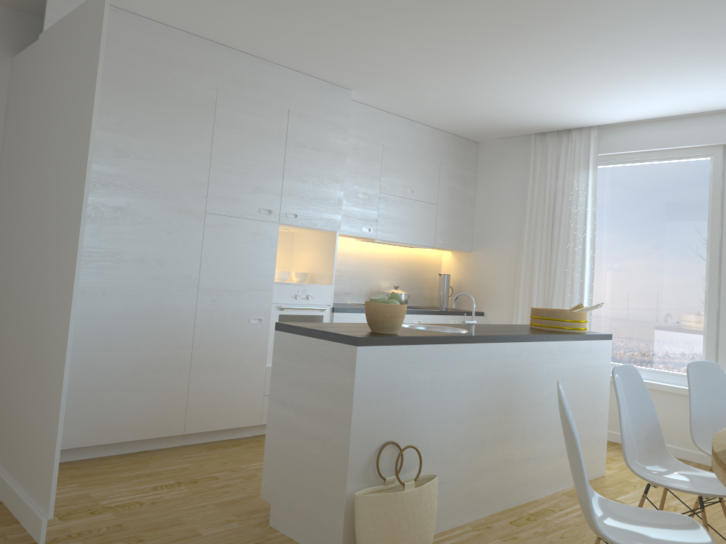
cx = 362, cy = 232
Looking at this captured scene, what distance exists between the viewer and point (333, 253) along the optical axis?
5.00 m

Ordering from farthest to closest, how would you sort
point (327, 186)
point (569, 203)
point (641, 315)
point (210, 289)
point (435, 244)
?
point (435, 244), point (569, 203), point (641, 315), point (327, 186), point (210, 289)

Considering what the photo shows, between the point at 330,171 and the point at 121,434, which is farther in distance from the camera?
the point at 330,171

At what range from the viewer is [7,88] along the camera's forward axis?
3906 mm

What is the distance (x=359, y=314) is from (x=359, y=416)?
2.47m

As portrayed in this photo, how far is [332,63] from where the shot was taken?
4.46m

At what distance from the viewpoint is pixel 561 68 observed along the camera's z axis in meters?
4.21

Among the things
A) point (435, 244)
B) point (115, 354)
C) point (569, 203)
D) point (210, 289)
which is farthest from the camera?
point (435, 244)

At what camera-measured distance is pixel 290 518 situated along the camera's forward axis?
2.87m

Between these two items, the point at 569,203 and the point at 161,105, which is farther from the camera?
the point at 569,203

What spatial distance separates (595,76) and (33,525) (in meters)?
4.14

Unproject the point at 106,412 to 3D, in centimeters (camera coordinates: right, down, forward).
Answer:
(-152, 107, 373)

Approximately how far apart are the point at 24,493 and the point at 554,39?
3.66m

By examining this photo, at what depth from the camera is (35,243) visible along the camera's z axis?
3.13m

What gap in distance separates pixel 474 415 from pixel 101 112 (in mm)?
2728

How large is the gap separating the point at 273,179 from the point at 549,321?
2.17m

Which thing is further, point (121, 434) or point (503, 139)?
point (503, 139)

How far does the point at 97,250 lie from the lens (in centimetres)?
369

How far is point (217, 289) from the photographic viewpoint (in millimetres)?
4237

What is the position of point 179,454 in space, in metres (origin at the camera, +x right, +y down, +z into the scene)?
(-1.16, 1.40, 3.96)

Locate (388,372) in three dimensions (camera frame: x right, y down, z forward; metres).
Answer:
(0.11, 0.62, 2.80)

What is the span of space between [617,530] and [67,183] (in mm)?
2624

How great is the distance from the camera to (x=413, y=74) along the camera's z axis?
4.56 m
